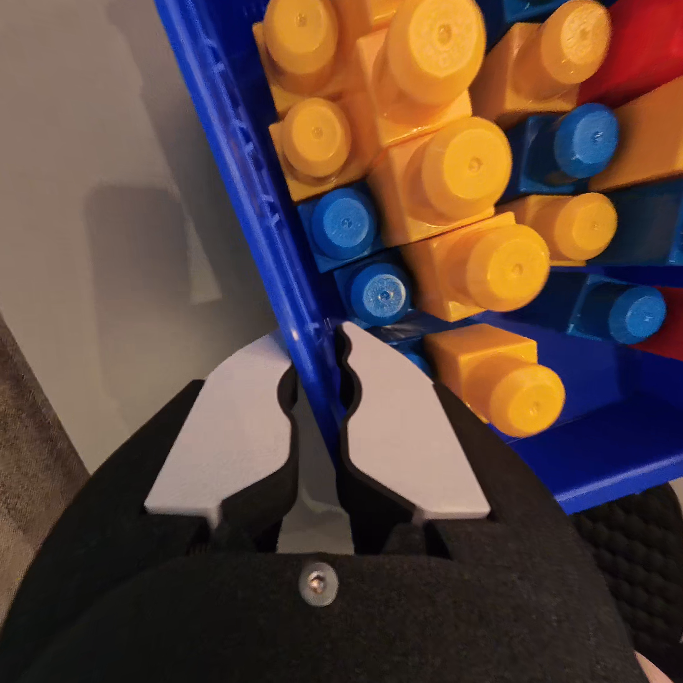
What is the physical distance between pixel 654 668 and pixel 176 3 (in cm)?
42.4

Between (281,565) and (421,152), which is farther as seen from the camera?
(421,152)

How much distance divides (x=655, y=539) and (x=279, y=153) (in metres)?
0.339

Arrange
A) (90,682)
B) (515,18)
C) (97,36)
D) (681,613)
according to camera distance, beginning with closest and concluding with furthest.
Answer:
(90,682) < (515,18) < (97,36) < (681,613)

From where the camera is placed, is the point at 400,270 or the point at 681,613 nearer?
the point at 400,270

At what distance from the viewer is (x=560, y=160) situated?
141 mm

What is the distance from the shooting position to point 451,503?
0.066 m

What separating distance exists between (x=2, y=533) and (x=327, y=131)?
1.476m

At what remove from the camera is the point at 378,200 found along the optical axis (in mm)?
138

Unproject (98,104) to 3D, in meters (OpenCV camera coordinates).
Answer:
(-0.122, -0.118, 0.165)

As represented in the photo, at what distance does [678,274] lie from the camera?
0.589 ft

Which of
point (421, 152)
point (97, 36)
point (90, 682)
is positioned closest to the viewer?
point (90, 682)

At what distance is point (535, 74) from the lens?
0.135 meters

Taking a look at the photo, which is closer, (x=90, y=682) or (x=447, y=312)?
(x=90, y=682)

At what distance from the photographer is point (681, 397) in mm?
210

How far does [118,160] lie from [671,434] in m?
0.335

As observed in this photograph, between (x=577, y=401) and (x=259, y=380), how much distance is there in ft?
0.723

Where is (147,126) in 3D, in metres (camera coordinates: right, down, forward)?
(-0.100, -0.110, 0.169)

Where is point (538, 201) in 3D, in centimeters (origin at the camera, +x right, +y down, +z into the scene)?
(8.5, -6.1, 15.3)

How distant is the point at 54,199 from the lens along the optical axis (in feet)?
0.560

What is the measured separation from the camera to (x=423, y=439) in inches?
3.10

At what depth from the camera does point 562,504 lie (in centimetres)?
18.1

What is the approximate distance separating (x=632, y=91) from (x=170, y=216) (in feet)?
0.691
